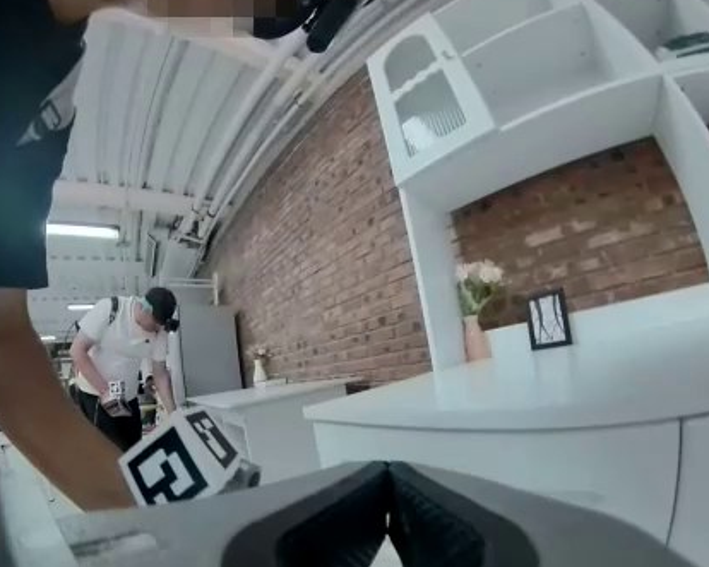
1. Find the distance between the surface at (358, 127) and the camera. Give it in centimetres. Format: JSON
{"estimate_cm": 143}
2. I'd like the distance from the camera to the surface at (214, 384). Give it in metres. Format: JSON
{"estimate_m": 2.08}
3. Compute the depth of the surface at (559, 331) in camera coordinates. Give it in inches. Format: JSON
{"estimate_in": 21}
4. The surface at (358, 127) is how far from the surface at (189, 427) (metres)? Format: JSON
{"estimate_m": 1.62}
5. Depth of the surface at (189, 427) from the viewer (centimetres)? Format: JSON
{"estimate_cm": 16}
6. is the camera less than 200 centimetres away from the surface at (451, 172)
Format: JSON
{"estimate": true}
